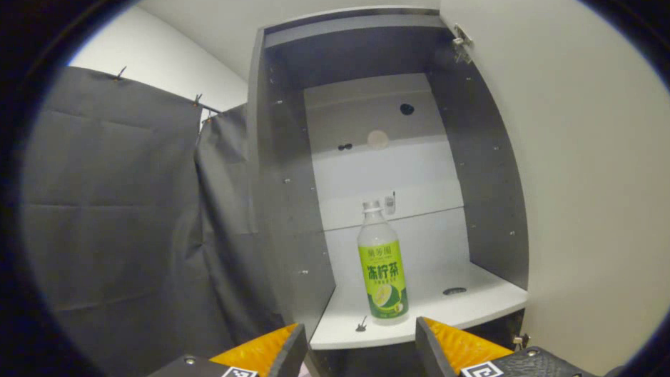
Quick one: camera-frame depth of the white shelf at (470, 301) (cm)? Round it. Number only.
31

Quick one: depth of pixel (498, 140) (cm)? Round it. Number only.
31

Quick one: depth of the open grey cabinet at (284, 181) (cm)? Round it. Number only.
37

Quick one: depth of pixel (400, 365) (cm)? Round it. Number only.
37

